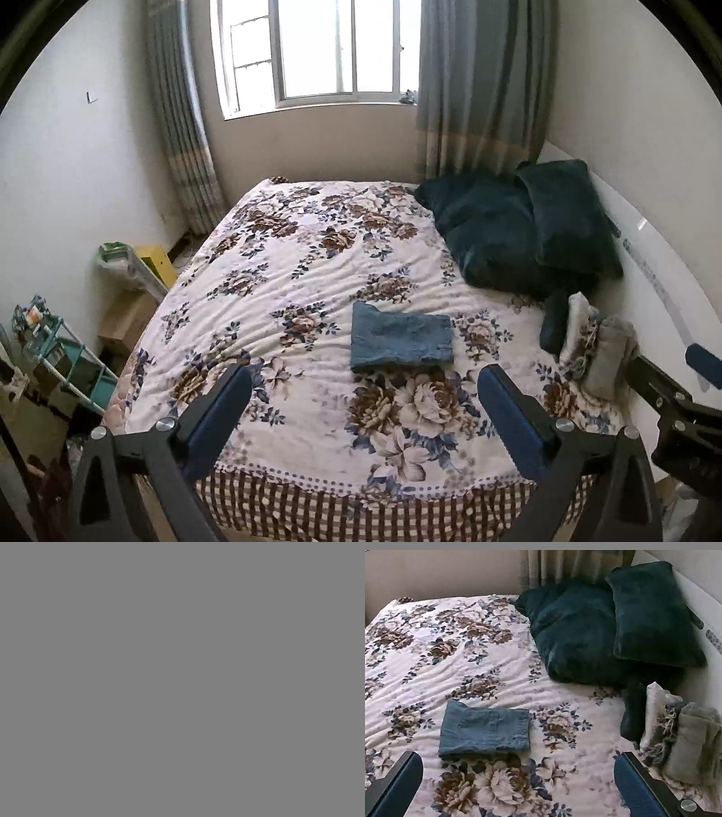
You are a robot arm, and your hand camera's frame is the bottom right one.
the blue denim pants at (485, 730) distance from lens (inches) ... 34.6
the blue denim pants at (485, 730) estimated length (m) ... 0.333
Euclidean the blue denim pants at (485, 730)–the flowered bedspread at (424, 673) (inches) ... 19.4
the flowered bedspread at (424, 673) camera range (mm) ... 1151
